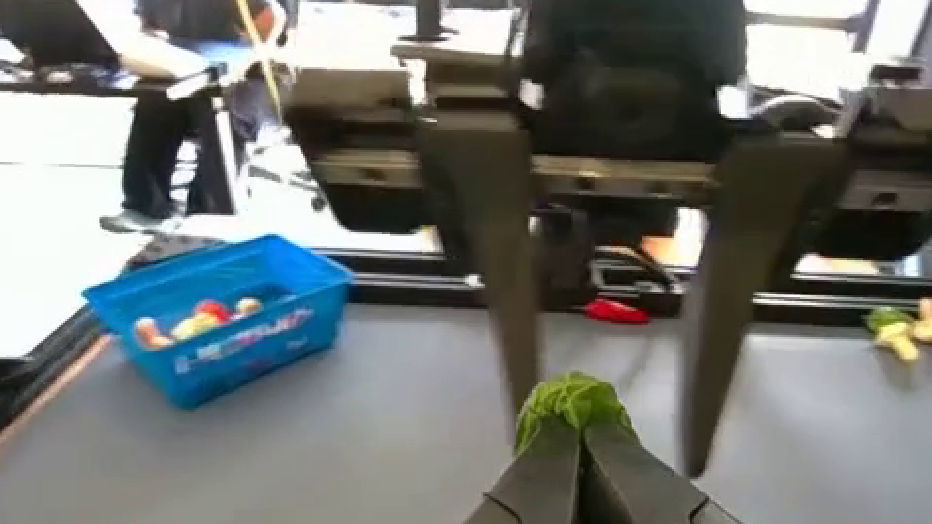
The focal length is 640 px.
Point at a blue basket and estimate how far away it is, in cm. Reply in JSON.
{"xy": [265, 268], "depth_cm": 53.5}
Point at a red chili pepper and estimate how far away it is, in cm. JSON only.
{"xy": [605, 310], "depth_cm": 54.3}
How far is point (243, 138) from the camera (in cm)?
212.0
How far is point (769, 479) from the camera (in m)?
0.395
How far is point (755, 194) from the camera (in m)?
0.148
